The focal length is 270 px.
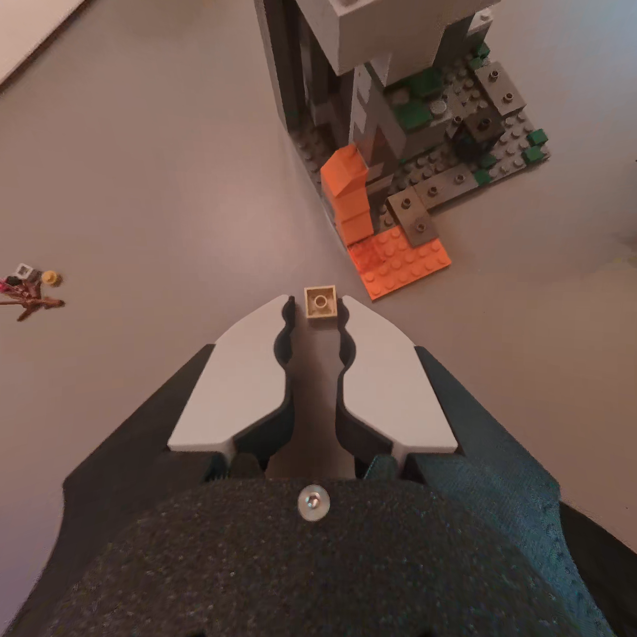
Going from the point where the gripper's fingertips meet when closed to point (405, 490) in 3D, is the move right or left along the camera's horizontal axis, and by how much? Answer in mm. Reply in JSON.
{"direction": "right", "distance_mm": 18}

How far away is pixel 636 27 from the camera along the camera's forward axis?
164 mm

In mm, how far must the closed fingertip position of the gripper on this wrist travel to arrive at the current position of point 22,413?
170

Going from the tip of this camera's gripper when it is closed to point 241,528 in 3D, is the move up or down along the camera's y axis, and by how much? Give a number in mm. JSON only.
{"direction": "down", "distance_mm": 45}

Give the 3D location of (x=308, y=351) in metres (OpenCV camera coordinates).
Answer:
(-0.006, 0.018, 0.145)

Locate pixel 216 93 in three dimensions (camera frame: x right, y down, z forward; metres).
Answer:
(-0.064, -0.142, 0.168)

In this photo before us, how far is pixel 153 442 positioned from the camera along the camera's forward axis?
6.2 cm

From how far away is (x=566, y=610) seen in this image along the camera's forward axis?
0.041 meters

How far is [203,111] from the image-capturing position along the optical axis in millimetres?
167

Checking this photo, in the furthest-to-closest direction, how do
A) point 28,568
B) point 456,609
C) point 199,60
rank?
point 199,60 > point 28,568 > point 456,609

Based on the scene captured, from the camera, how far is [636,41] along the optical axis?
16.3 centimetres

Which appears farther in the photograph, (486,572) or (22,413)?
(22,413)

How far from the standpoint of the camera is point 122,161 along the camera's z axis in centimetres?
16.4

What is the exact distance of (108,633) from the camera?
3.6 cm

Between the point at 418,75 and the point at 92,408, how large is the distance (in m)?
0.205

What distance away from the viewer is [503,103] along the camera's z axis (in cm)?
15.3

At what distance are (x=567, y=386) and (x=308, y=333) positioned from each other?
137 millimetres

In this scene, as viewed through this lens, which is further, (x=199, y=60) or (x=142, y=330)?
(x=199, y=60)

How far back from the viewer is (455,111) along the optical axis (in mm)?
153

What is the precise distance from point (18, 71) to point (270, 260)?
212mm

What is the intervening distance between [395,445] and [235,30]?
25.4 cm

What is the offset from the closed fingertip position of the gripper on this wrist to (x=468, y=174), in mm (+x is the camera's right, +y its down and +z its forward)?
(85, -71, 5)

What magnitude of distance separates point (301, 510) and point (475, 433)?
0.150 ft

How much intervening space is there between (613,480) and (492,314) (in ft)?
0.317

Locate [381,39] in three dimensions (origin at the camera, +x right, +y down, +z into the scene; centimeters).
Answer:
(1.6, -7.0, 6.7)

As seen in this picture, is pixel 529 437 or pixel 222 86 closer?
pixel 529 437

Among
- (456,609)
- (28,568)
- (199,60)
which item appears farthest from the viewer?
(199,60)
